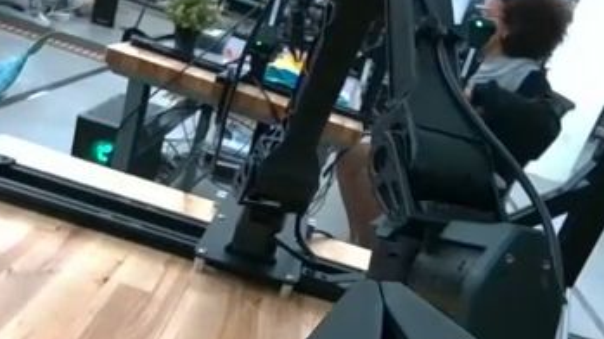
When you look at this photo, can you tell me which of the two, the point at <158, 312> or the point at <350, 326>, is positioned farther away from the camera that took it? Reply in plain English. Probably the point at <158, 312>.
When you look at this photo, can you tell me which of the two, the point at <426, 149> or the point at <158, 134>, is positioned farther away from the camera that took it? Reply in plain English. Probably the point at <158, 134>.
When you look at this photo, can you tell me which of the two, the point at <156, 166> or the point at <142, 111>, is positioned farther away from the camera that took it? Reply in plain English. Probably the point at <156, 166>.
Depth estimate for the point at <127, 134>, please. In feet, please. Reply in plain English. Around 6.1 ft.
